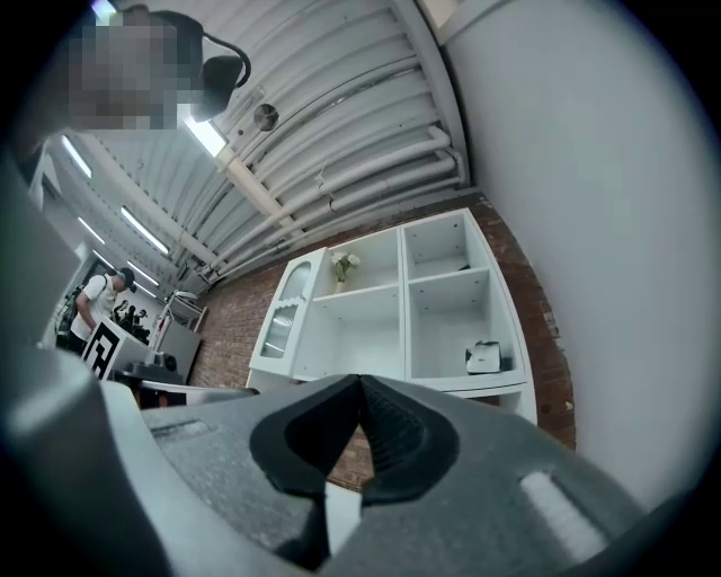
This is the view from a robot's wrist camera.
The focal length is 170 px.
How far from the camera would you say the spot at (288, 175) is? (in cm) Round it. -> 163 centimeters
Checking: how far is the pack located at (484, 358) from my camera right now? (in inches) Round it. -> 13 inches
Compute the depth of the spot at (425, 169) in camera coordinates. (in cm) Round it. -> 109 centimeters
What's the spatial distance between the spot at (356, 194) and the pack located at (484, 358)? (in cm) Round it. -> 143 centimeters
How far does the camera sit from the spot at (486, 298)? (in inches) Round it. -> 22 inches
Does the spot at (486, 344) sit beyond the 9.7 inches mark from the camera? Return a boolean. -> True
